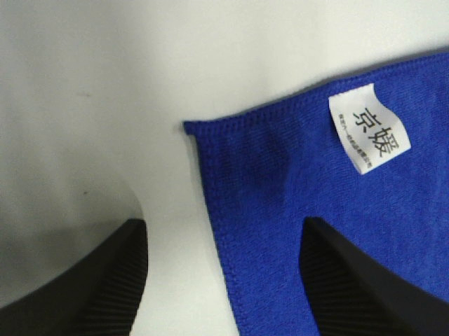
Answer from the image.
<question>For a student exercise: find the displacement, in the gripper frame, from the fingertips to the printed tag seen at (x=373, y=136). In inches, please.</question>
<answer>right by 2.5, up by 1.1 and forward by 1.3</answer>
